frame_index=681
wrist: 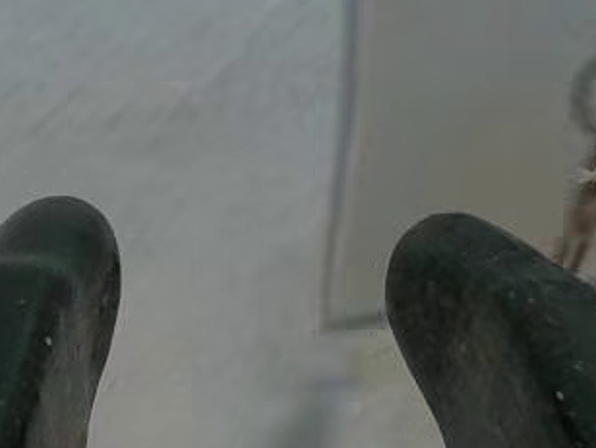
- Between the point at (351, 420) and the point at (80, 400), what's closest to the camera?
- The point at (80, 400).
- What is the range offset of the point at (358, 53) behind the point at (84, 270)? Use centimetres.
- 11.4 cm.
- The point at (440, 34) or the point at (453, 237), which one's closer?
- The point at (453, 237).
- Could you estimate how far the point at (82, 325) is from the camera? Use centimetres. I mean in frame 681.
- 7.7 cm.
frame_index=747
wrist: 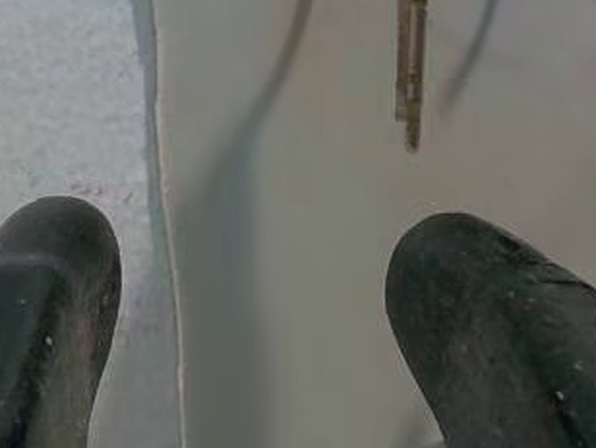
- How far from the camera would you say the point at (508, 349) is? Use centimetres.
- 7.7 cm.
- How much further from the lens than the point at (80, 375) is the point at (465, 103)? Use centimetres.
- 14.1 cm.
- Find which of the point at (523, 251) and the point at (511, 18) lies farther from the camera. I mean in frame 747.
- The point at (511, 18).
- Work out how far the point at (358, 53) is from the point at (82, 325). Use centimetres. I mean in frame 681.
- 13.4 cm.
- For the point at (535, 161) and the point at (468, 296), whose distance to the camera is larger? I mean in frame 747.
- The point at (535, 161).
